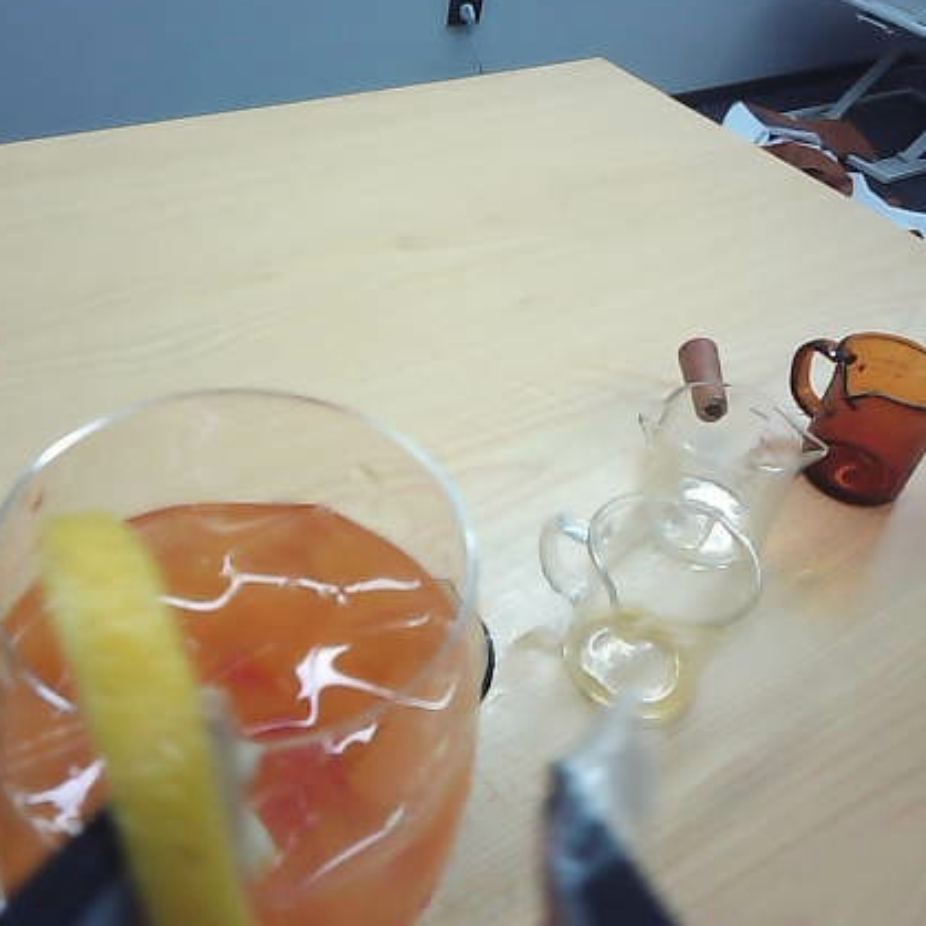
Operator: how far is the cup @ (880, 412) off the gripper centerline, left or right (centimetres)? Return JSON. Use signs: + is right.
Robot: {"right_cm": 19.4}
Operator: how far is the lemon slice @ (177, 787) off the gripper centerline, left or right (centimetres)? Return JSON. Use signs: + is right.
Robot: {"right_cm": -1.3}
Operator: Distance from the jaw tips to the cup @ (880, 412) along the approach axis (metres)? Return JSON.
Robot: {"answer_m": 0.318}
